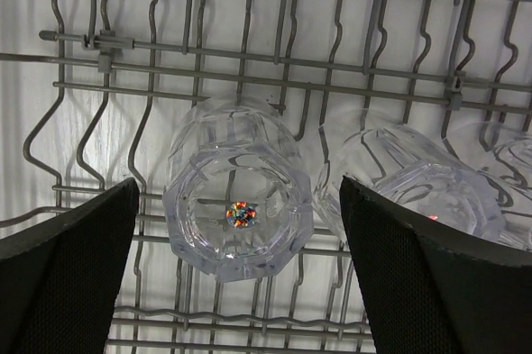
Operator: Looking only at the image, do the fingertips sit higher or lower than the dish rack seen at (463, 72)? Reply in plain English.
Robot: In the image, the fingertips appear lower than the dish rack seen at (463, 72).
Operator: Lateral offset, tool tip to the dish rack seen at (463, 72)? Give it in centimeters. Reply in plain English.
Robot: For the fingers to line up with the dish rack seen at (463, 72), the hand should shift 15 centimeters right.
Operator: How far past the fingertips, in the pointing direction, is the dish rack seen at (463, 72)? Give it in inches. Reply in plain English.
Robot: The remaining forward travel before the fingers are even with the dish rack seen at (463, 72) is 4 inches.
